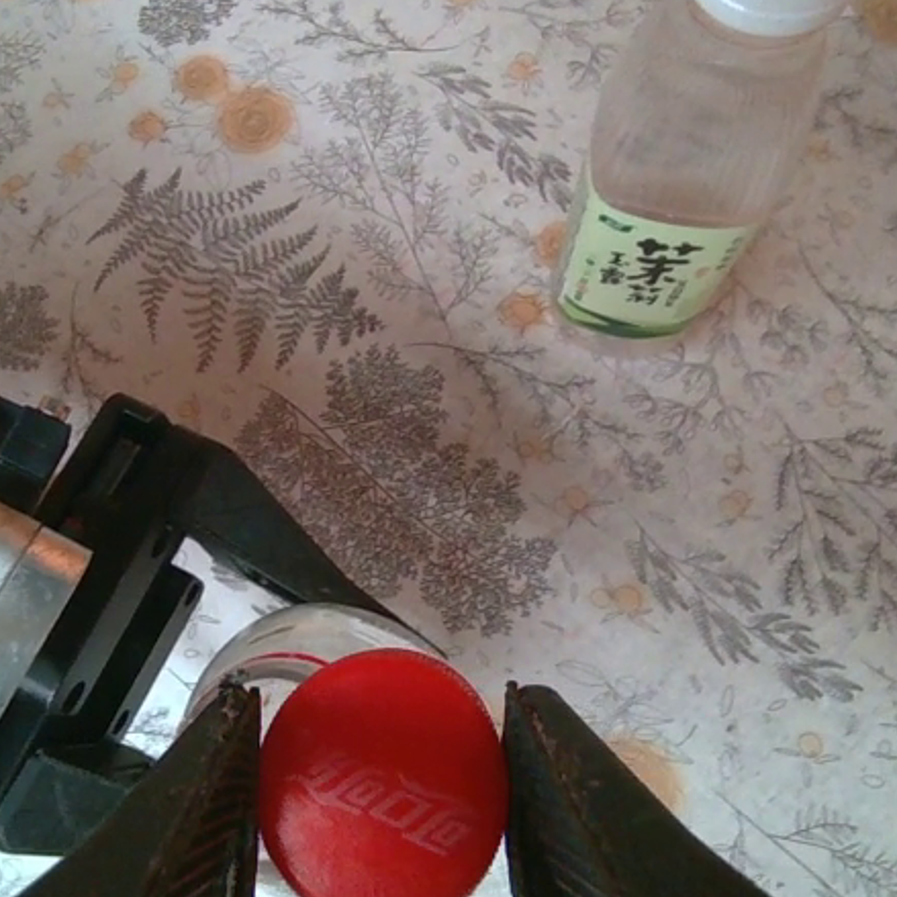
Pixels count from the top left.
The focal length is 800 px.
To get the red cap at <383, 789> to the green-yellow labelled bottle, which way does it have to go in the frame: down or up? Up
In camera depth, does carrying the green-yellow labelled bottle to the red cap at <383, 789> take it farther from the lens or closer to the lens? Closer
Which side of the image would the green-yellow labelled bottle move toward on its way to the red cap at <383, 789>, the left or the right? Left
